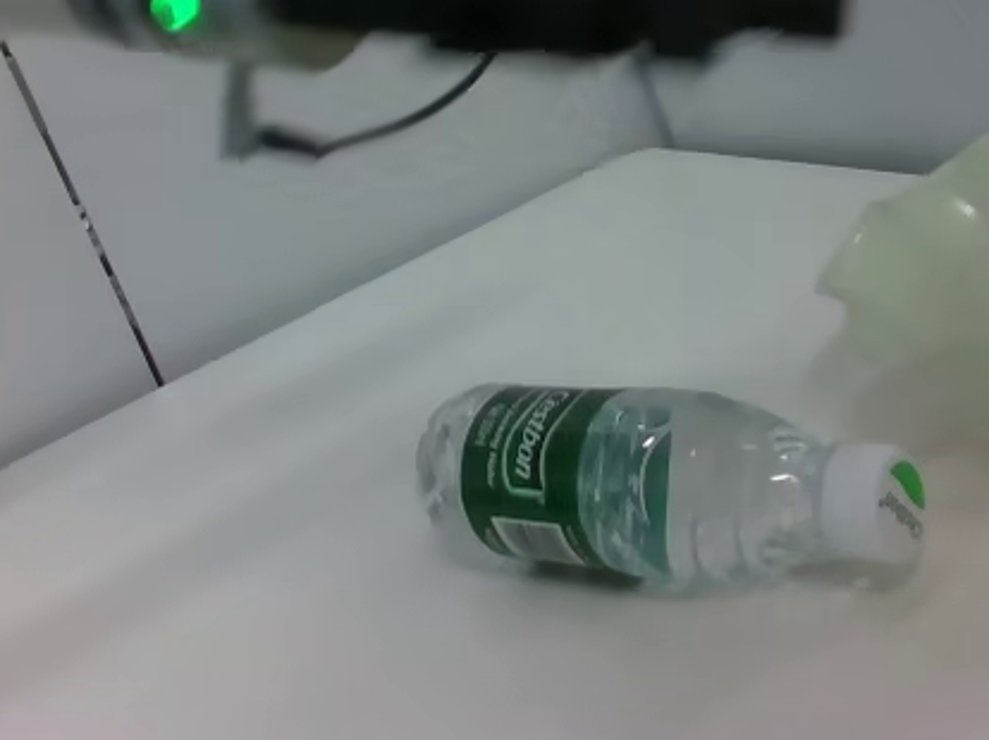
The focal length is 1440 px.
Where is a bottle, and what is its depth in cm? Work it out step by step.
Location: (655, 488)
Endpoints: (668, 588), (674, 390)
Size in pixels = √((674 - 668)² + (588 - 390)²) = 198 px
Real size ≈ 6.1 cm
Depth = focal length × real size / size in pixels = 1440 × 6.1 / 198 = 44.4 cm
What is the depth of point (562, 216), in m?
0.904
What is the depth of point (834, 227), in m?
0.720
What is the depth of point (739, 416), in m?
0.449
